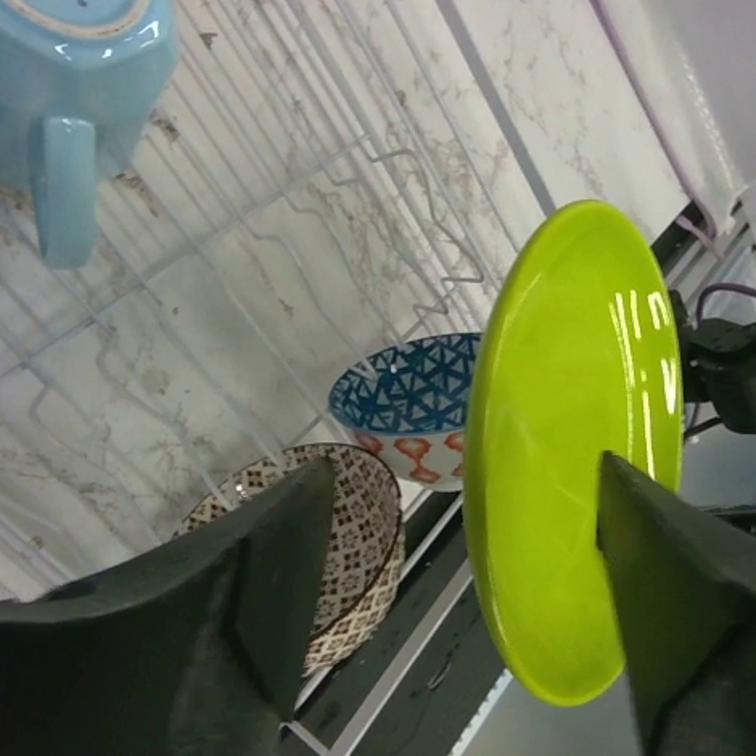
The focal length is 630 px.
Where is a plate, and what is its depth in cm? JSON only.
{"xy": [567, 451], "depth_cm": 21.4}
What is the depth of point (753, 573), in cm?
7.8
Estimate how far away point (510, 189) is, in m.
0.49
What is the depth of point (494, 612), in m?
0.15
